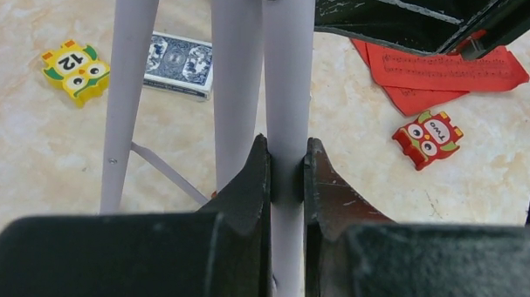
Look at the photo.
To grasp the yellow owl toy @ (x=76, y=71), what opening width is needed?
around 2.6 in
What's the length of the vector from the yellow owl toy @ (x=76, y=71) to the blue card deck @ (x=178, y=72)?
around 4.0 in
